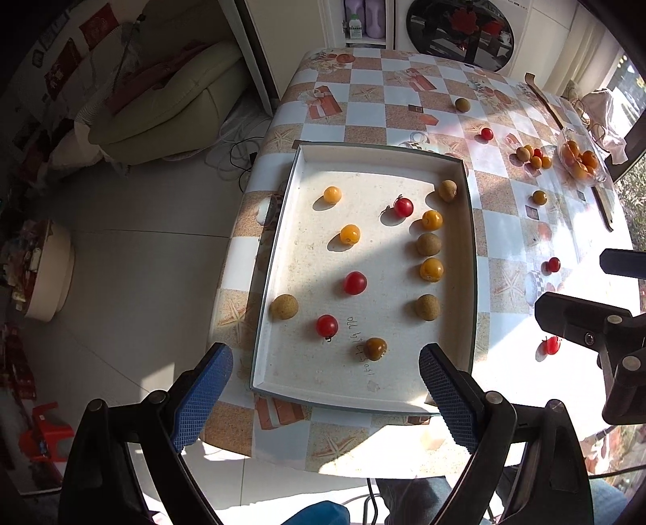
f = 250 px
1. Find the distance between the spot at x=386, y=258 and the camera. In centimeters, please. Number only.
26.6
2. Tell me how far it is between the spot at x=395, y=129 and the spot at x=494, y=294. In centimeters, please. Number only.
27.2
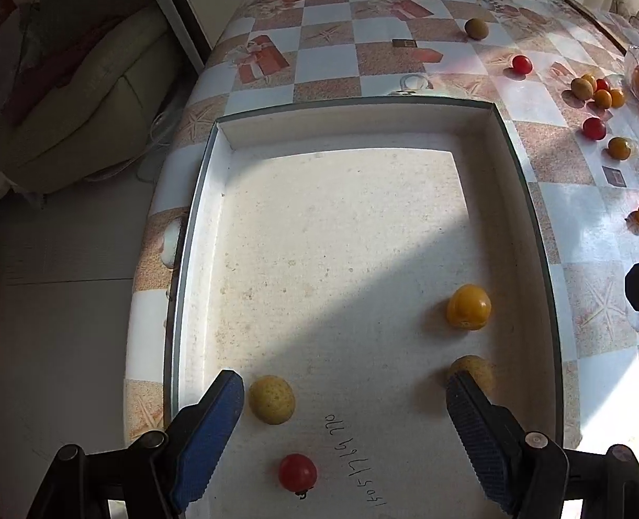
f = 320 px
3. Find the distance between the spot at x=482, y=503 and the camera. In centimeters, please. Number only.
13.1
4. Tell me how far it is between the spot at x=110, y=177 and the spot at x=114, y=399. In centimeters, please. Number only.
88.9
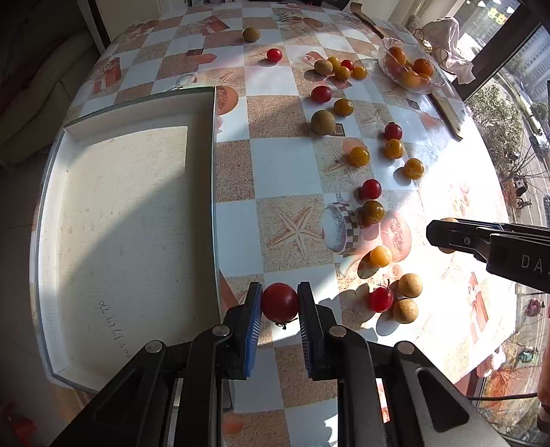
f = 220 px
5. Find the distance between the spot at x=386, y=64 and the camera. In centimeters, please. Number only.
25.1
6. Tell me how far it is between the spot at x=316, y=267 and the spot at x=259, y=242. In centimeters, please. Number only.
5.5
